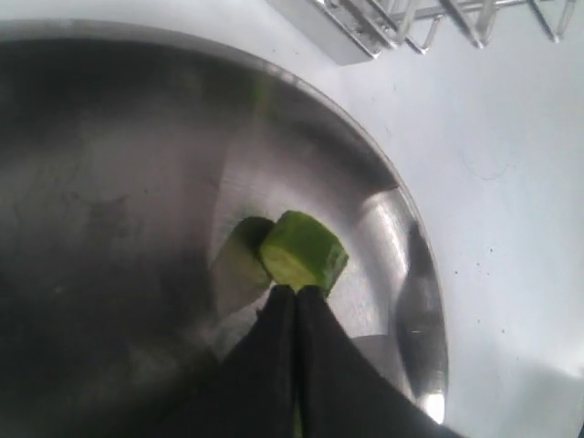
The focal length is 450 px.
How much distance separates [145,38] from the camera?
109 mm

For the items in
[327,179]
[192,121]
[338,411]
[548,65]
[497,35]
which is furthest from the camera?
[548,65]

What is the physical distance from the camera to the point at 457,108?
0.732 feet

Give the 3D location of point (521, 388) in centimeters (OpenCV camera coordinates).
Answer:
(15.6, 12.8, 30.6)

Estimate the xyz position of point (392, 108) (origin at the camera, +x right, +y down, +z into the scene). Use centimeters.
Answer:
(4.3, -3.8, 18.8)

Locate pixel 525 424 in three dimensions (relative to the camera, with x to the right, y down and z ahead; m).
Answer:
(0.163, 0.157, 0.316)

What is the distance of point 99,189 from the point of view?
0.375ft

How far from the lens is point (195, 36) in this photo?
0.407 feet

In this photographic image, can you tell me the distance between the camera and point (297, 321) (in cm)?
9.5

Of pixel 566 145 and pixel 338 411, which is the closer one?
pixel 338 411

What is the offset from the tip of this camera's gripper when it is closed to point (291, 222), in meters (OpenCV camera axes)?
(-0.001, -0.025, 0.020)

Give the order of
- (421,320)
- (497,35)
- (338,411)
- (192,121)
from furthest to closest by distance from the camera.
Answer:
(497,35), (421,320), (192,121), (338,411)

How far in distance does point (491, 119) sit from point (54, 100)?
22.0 cm

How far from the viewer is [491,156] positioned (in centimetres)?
25.1

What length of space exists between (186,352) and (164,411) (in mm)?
16

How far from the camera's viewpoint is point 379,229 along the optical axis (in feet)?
0.597

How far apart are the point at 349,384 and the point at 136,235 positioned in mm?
75

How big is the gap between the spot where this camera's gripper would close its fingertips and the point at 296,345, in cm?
2.9

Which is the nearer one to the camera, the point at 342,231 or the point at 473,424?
the point at 342,231

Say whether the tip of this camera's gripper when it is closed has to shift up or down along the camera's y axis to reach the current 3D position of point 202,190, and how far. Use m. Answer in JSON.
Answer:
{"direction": "up", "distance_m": 0.034}

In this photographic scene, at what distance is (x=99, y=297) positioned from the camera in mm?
117

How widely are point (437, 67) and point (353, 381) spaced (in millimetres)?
173

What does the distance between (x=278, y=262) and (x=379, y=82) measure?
88mm

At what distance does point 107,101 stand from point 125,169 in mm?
18

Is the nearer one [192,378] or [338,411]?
[338,411]

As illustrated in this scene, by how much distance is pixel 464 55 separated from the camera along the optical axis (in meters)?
0.224

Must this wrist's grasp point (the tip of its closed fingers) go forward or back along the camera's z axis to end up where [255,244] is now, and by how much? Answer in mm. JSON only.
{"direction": "forward", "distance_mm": 29}
